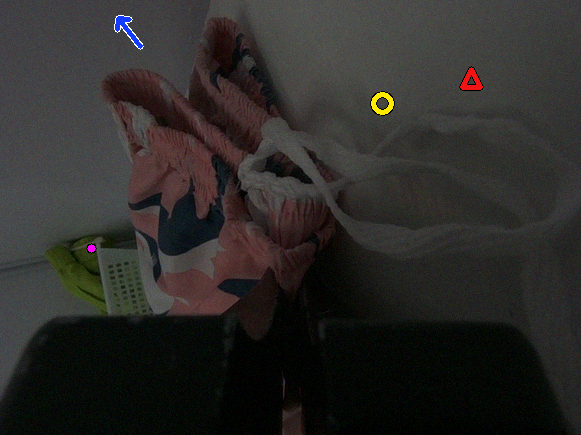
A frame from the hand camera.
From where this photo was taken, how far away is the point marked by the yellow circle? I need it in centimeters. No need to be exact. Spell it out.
Twelve centimetres.
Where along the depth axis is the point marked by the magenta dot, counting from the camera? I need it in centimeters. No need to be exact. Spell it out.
Sixty-seven centimetres.
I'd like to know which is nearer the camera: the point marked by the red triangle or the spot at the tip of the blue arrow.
The point marked by the red triangle.
